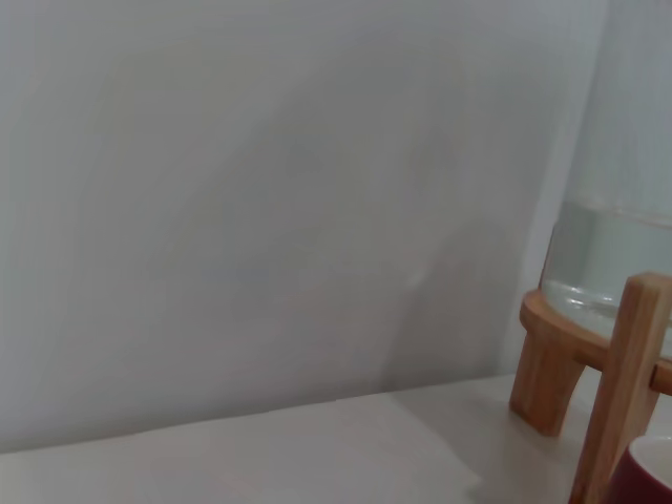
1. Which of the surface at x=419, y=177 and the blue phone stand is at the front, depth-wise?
No blue phone stand visible.
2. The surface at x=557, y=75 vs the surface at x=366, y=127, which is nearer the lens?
The surface at x=366, y=127.
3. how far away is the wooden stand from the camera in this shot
10.6 inches.
